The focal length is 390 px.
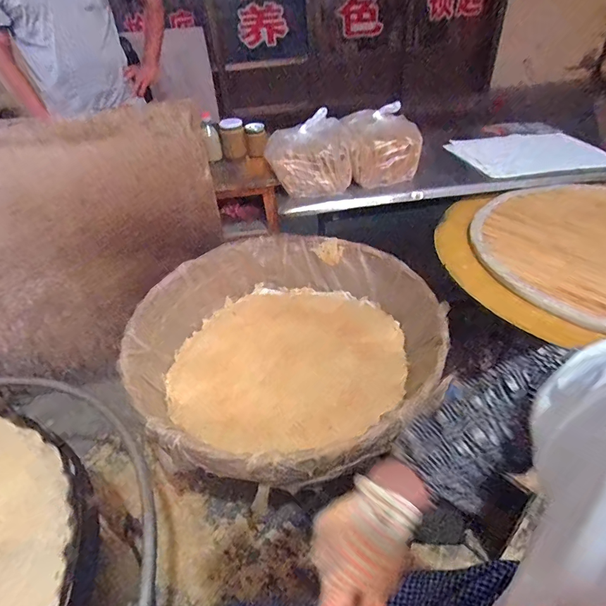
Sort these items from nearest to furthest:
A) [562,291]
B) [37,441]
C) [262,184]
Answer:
[37,441] → [562,291] → [262,184]

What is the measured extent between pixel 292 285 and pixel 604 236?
870 mm

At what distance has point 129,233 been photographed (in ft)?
3.829

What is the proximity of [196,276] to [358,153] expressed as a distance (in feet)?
1.952

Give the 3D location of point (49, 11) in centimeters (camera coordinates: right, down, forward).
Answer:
(-84.5, -97.1, 130.7)

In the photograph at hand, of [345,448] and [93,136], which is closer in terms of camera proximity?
[345,448]

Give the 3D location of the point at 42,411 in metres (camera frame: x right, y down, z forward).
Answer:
(-0.799, 0.333, 1.203)

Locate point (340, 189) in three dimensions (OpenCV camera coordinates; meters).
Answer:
(0.112, -0.339, 1.169)

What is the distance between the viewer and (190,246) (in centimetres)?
123.3

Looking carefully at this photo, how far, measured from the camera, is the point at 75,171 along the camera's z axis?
1.018 m

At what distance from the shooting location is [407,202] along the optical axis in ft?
3.848

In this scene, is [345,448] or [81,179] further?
[81,179]

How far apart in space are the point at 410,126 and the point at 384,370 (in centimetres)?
71.7

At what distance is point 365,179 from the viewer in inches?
45.67

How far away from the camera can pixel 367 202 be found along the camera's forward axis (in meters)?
1.161

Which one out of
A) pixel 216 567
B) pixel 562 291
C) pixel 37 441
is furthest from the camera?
pixel 216 567

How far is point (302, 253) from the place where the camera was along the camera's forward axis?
127.5cm

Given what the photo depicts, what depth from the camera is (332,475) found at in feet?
2.360

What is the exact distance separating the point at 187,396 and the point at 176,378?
7.8 centimetres

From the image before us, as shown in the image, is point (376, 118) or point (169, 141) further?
point (376, 118)

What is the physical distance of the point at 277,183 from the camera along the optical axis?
117.1 centimetres

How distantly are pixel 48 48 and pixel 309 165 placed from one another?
1037mm

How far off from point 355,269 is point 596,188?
29.64 inches
